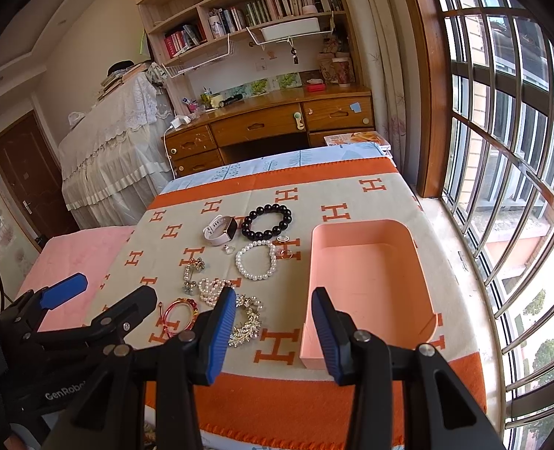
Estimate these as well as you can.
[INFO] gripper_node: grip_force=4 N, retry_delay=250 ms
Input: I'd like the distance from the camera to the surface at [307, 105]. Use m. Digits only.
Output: 0.958
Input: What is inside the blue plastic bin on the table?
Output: The bin is salmon pink, and it's empty.
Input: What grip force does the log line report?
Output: The log line reports a grip force of 4 N.
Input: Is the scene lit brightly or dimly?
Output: Brightly, with daylight from the window.
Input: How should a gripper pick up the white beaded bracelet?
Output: Pinch it gently by one side of the loop and lift slowly so the string isn't strained.
